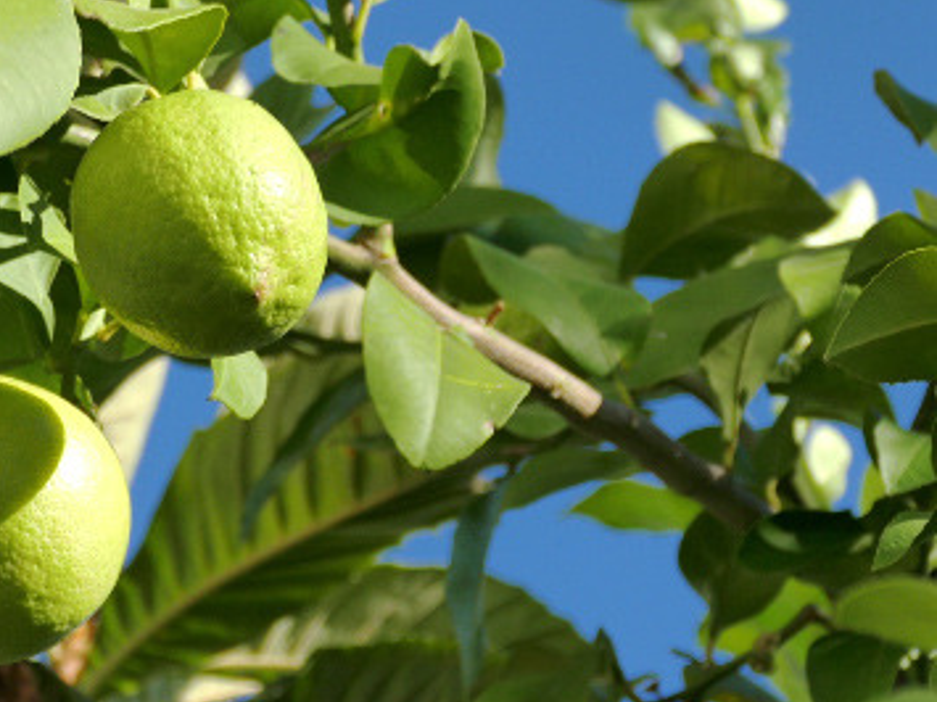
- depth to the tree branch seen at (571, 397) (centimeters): 77
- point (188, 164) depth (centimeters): 62
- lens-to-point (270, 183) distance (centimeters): 63
